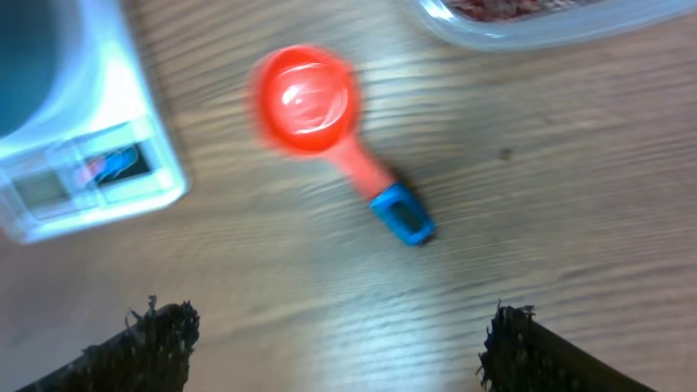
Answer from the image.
### Which one is less far from the gripper tips: the scoop located at <306, 105> or the scale located at <90, 169>?
The scoop.

